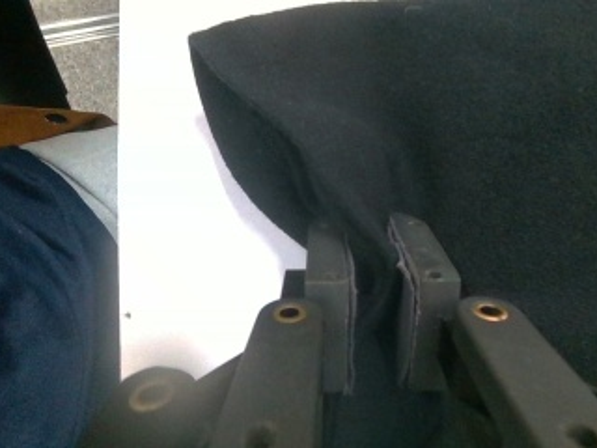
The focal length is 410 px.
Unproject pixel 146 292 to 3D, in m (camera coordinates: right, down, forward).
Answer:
(-0.046, 0.021, 0.127)

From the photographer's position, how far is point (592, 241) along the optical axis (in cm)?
11.9

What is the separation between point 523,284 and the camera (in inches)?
4.69

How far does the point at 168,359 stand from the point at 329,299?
0.221 feet

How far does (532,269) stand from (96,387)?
7.38 inches

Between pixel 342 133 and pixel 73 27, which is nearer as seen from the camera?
pixel 342 133

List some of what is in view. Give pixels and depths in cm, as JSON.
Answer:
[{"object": "cloth", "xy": [530, 131], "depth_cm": 12.8}]

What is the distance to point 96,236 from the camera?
0.227m

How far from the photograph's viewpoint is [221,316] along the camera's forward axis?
0.416 ft

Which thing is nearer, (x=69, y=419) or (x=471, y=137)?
(x=471, y=137)

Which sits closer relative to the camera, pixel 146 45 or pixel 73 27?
pixel 146 45

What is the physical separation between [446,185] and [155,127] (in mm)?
101

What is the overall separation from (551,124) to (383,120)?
56 millimetres

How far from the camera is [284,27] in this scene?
128 mm

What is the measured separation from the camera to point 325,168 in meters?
0.104

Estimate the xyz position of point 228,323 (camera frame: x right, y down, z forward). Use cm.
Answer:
(-2.1, 3.1, 12.6)

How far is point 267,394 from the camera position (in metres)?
0.053

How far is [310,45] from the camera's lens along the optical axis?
13.0 cm
